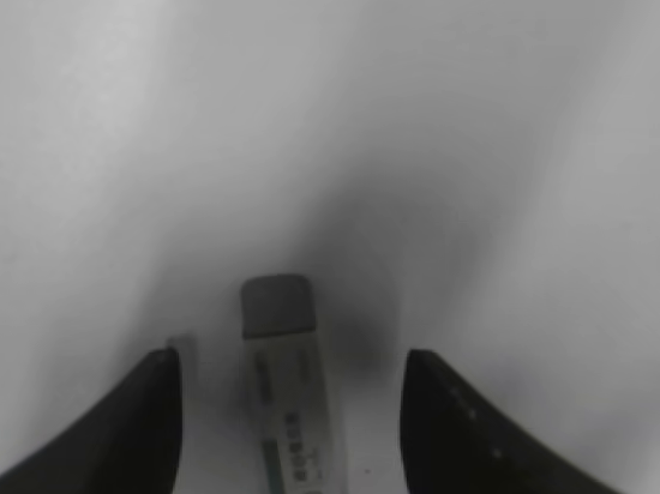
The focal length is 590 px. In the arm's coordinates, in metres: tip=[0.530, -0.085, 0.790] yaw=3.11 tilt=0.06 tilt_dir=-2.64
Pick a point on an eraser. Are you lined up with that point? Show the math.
Eraser: pixel (292, 426)
Where the gripper would land: (291, 410)
Gap right in the image ~ -0.001 m
Gap up in the image ~ 0.004 m
Image right, in the arm's axes = (cos(yaw), sin(yaw)) = (cos(3.11), sin(3.11)) = (-1.000, 0.032)
Image up, in the arm's axes = (-sin(yaw), cos(yaw)) = (-0.032, -1.000)
Move = gap right * image right + gap up * image up = -0.001 * (-1.000, 0.032) + 0.004 * (-0.032, -1.000) = (0.001, -0.004) m
New position = tip + move = (0.530, -0.085) + (0.001, -0.004) = (0.531, -0.089) m
Length of the move = sqrt(0.001**2 + (-0.004)**2) = 0.004 m
Lined up (within 0.02 m)? 0.004 < 0.02, so yes
